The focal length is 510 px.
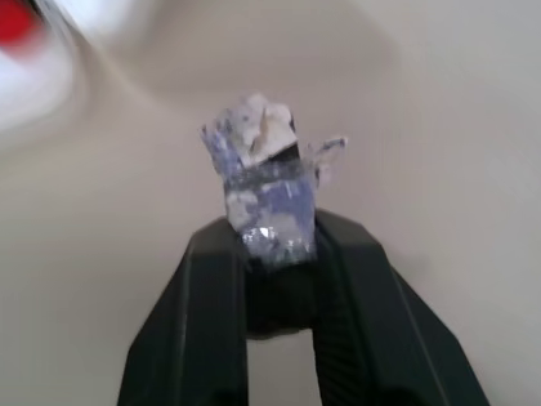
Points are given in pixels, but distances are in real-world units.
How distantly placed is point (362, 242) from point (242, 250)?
19 millimetres

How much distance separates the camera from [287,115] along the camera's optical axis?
9.3cm

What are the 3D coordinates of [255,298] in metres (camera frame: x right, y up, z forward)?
(-0.002, -0.015, 0.082)

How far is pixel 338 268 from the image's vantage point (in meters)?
0.073

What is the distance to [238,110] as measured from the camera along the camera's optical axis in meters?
0.095

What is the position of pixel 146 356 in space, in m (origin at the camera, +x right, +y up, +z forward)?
(-0.016, -0.020, 0.064)

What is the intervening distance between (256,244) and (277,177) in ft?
0.041

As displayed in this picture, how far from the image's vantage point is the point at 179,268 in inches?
2.91

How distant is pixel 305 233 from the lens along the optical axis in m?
0.084

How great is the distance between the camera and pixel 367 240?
79mm

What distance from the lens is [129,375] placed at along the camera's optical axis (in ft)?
0.207

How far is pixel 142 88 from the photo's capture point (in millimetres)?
160

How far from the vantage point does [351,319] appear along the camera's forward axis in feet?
0.219

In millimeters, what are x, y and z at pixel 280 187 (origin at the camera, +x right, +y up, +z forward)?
(2, 3, 87)
